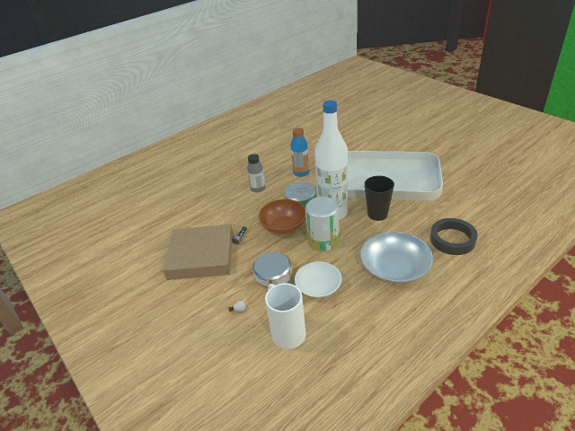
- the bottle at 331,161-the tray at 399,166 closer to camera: The bottle.
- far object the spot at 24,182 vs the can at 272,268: The spot at 24,182.
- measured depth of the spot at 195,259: 41 inches.
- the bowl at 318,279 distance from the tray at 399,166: 19 inches.
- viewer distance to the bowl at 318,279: 39 inches.
